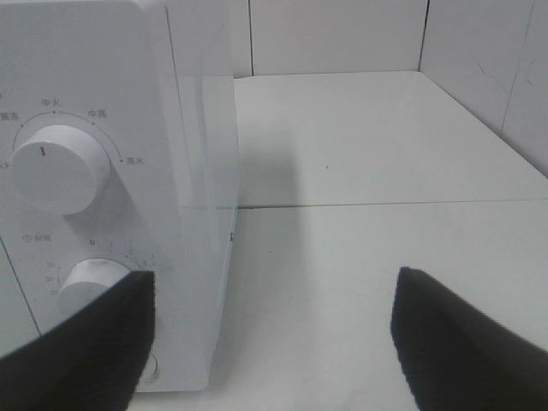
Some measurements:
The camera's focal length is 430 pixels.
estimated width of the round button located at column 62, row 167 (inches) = 1.5
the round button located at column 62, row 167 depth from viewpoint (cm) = 18.1
